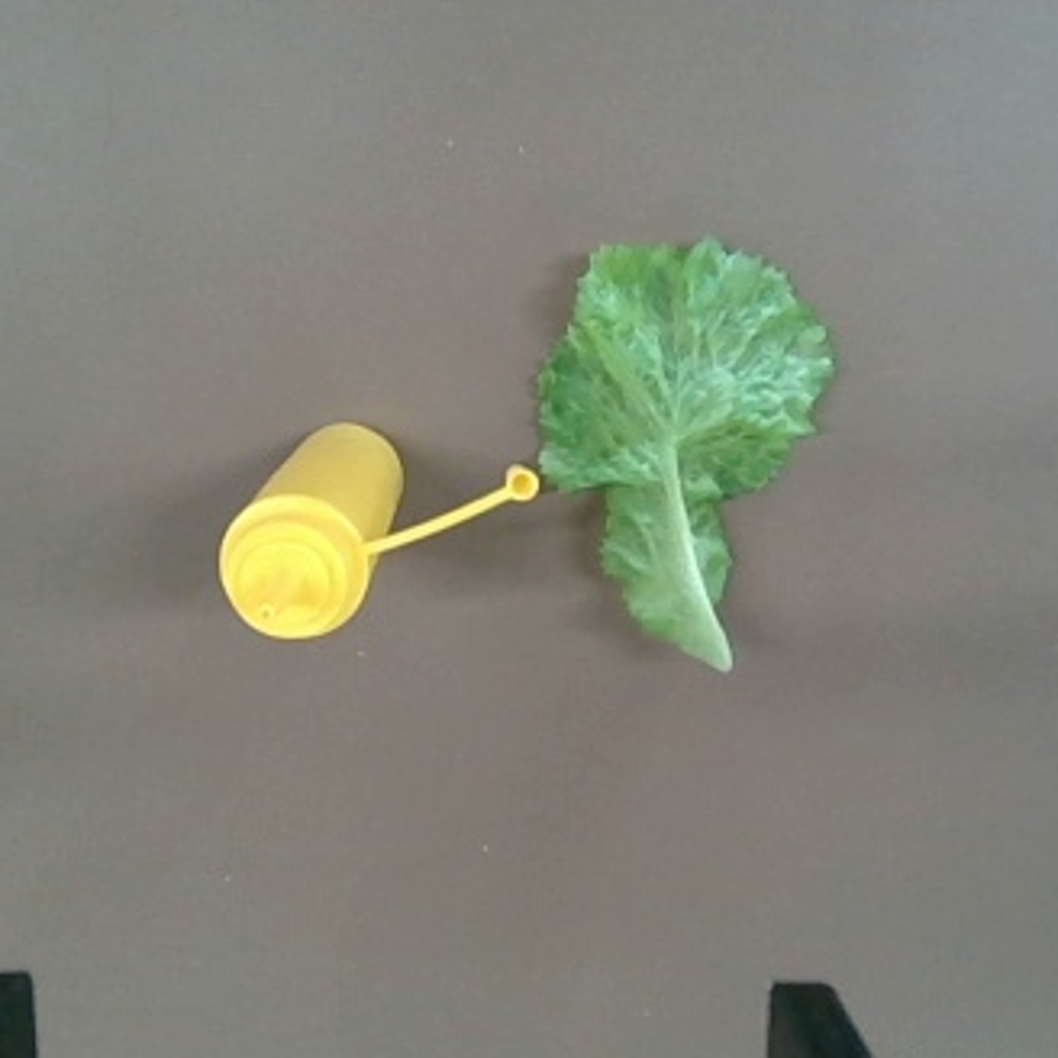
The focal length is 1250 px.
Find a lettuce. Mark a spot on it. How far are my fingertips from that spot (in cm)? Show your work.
Where the fingertips would meet: pixel (412, 1011), depth: about 16.4 cm
Lettuce: pixel (685, 375), depth: about 49.7 cm
Forward = object depth - fingertip depth = 49.7 - 16.4 = 33.3 cm
Right of the fingertips: about 8.7 cm
Down from the fingertips: about -13.2 cm
Straight-line distance = sqrt(forward^2 + right^2 + down^2) = sqrt(33.3^2 + 8.7^2 + (-13.2)^2) = 36.9 cm
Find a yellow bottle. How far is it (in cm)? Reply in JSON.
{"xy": [304, 549], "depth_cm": 38.0}
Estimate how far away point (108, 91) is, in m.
0.487
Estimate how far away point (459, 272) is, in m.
0.505
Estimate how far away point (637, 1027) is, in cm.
60.1
